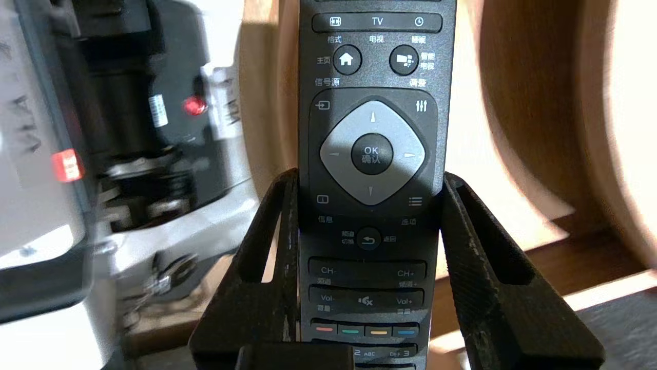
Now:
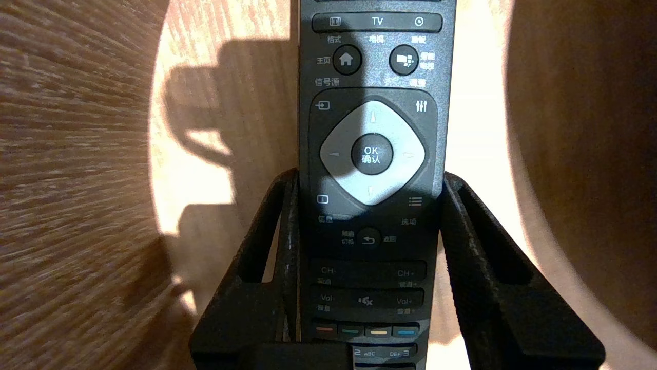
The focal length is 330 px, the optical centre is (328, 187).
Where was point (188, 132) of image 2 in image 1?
hidden
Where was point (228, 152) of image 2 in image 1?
hidden
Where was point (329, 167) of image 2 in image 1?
moved
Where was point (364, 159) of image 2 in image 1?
moved
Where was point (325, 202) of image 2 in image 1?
moved
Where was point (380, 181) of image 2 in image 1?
moved
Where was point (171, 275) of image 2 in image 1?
hidden
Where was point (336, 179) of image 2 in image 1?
moved
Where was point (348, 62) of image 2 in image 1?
moved
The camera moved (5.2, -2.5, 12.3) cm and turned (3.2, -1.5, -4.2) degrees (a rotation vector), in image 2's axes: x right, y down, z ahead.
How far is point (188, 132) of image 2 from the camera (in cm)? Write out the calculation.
Same point in image 1: hidden, so can't triangulate
Estimated depth ~ 13.9 cm
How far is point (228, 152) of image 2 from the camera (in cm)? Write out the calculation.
Same point in image 1: hidden, so can't triangulate
Estimated depth ~ 14.1 cm
